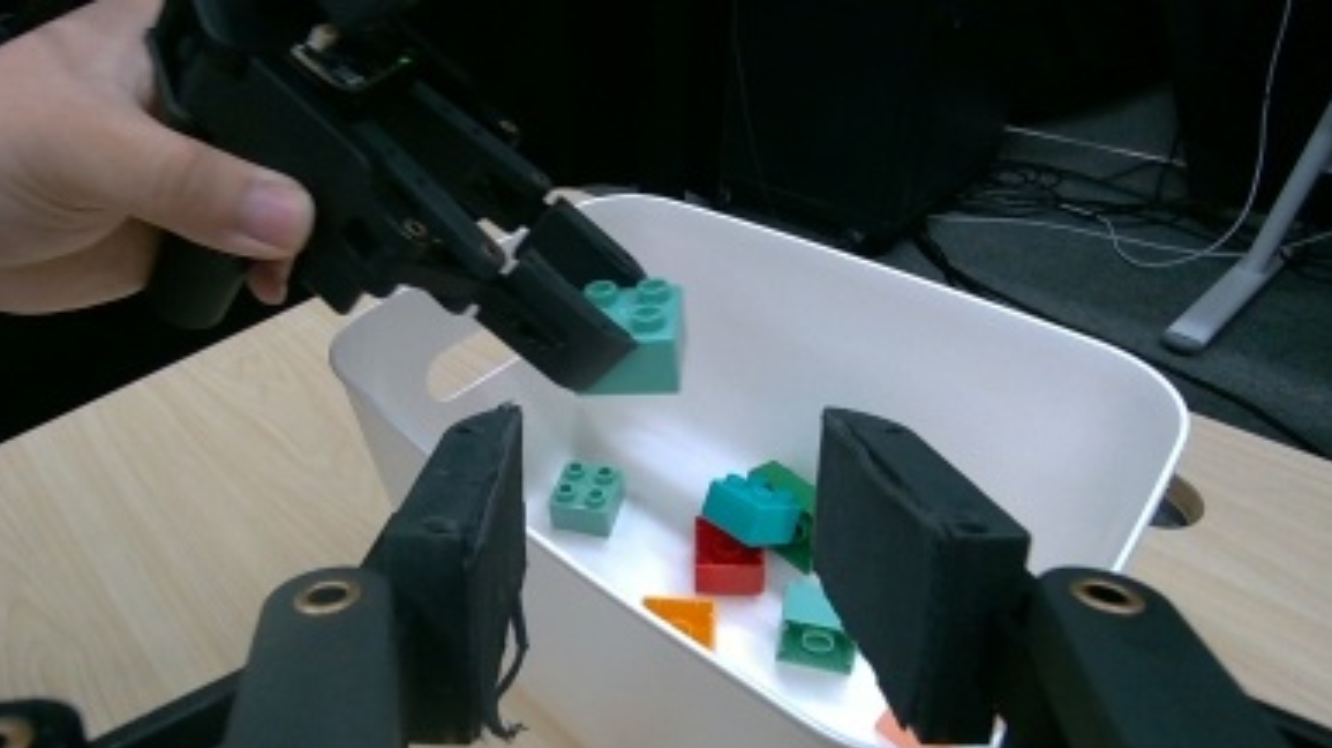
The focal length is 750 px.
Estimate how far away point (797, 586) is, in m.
0.315
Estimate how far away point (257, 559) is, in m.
0.398
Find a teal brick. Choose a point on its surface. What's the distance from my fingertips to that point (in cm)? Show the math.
Where the fingertips would meet: at (666, 458), depth ≈ 11.2 cm
Teal brick: at (586, 500), depth ≈ 37.7 cm
Ahead = object depth − fingertip depth = 37.7 − 11.2 = 26.5 cm
Right of the fingertips ≈ -1.9 cm
Down from the fingertips ≈ 3.7 cm
Distance = √(ahead² + right² + down²) = √(26.5² + (-1.9)² + 3.7²) = 26.8 cm
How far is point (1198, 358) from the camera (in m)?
1.458
